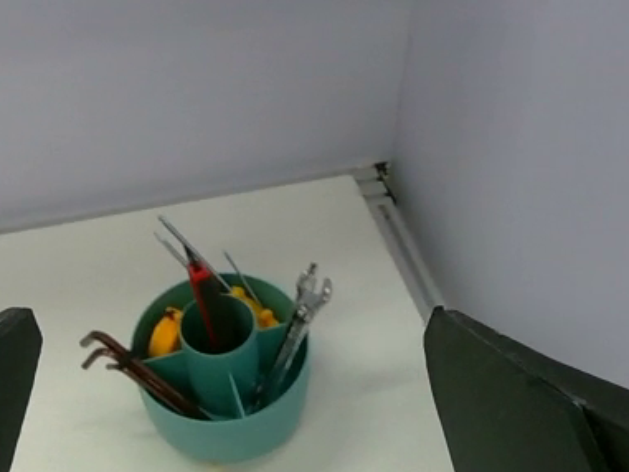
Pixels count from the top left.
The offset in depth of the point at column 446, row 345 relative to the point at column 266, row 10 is -52 cm.
